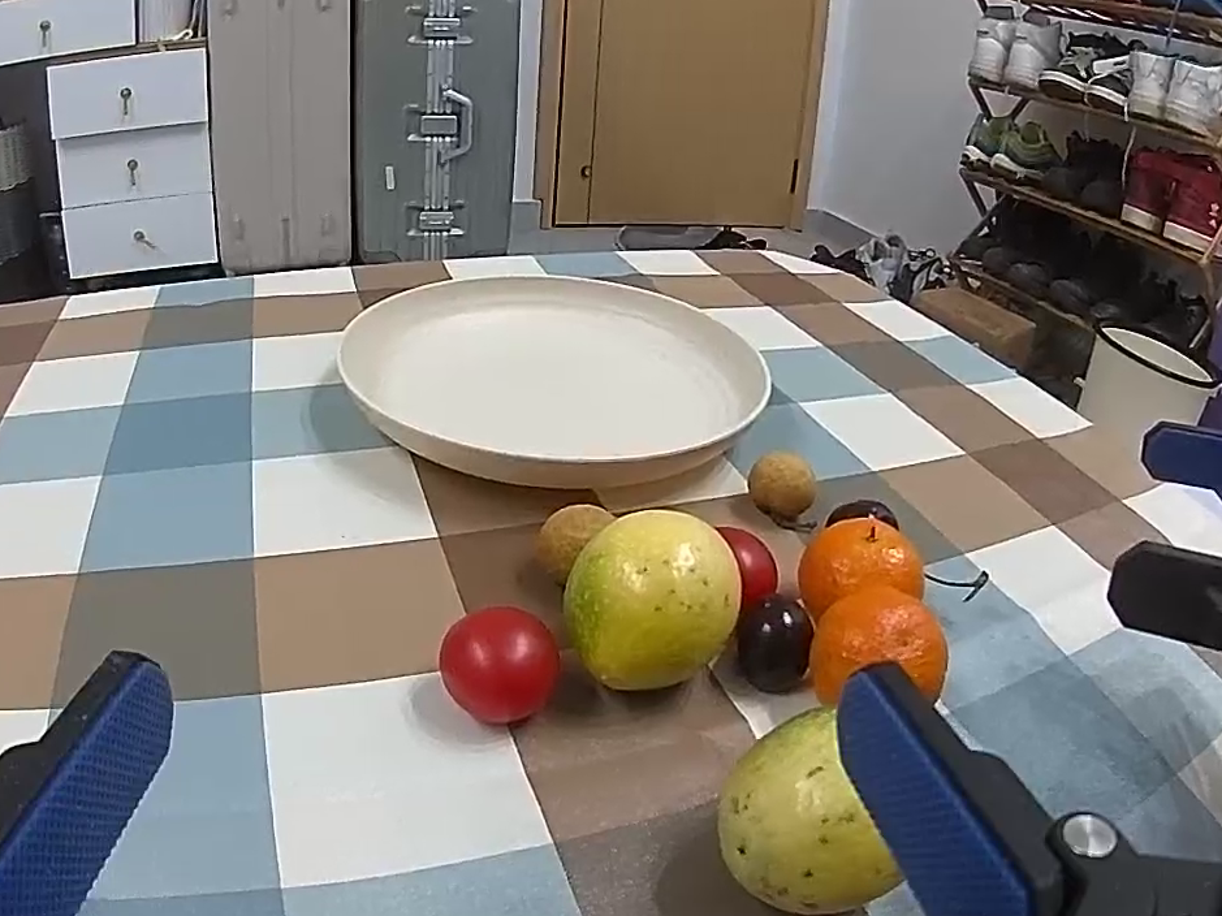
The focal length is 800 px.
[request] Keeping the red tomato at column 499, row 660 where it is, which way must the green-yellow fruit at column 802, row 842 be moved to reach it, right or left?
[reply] left
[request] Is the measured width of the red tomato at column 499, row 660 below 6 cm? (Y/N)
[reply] Y
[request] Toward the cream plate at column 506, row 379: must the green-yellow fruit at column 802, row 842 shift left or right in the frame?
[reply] left
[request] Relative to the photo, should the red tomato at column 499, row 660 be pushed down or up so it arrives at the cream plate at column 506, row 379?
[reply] up
